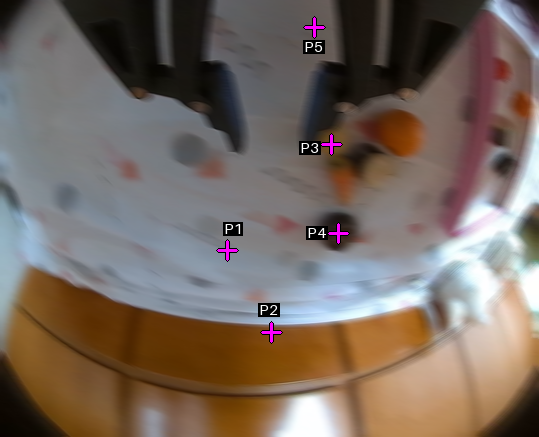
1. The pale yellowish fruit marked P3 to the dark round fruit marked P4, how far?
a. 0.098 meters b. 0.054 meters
a
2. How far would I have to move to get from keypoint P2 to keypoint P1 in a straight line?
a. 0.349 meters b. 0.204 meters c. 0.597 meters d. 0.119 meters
b
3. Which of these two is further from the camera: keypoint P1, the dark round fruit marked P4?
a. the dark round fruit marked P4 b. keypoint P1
b
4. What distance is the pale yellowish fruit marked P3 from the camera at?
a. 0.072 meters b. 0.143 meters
b
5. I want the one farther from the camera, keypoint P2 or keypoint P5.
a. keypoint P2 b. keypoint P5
a
